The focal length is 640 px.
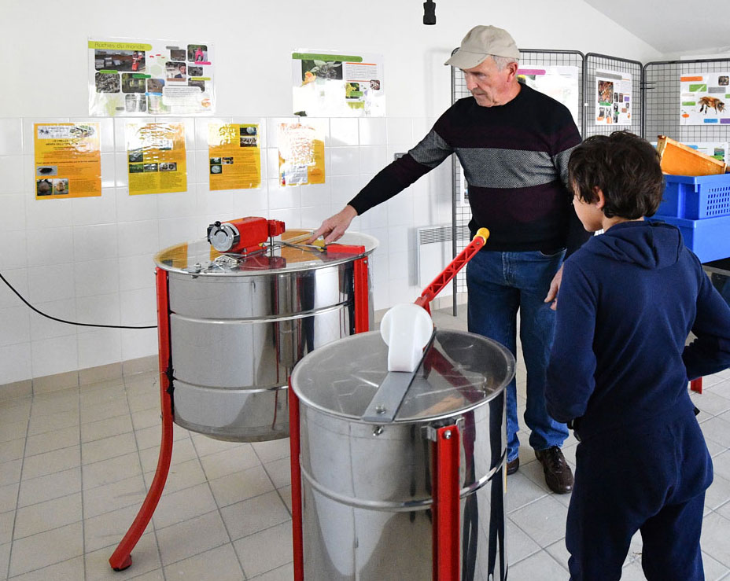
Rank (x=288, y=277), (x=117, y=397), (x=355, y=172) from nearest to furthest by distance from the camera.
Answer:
1. (x=288, y=277)
2. (x=117, y=397)
3. (x=355, y=172)

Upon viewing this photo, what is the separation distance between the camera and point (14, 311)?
2965 millimetres

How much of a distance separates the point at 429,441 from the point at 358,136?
2999 millimetres

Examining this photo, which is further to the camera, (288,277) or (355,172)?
(355,172)

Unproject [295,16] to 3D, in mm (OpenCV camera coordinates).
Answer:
(-376, -1481, 3471)

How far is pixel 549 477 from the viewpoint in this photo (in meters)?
2.12

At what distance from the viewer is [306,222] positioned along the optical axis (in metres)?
3.67

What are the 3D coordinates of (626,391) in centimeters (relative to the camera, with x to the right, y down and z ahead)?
(47, 18, 116)

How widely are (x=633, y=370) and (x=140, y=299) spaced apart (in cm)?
266

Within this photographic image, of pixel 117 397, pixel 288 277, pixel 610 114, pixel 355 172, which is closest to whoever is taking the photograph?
pixel 288 277

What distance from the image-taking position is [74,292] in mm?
3094

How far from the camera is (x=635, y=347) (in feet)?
3.74

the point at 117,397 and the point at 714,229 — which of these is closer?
the point at 714,229

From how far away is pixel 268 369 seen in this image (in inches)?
67.3

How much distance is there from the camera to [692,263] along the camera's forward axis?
1.18 m

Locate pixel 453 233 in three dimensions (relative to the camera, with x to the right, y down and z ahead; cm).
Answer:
(56, -36, 407)

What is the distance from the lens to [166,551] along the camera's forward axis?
1.88 meters

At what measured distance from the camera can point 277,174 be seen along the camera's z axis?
11.6 feet

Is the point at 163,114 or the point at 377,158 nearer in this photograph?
the point at 163,114

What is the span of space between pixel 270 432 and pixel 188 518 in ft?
1.75

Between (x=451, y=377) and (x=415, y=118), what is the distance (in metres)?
3.08

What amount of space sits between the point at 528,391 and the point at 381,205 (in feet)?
6.64

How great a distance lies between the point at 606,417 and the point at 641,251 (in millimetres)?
310
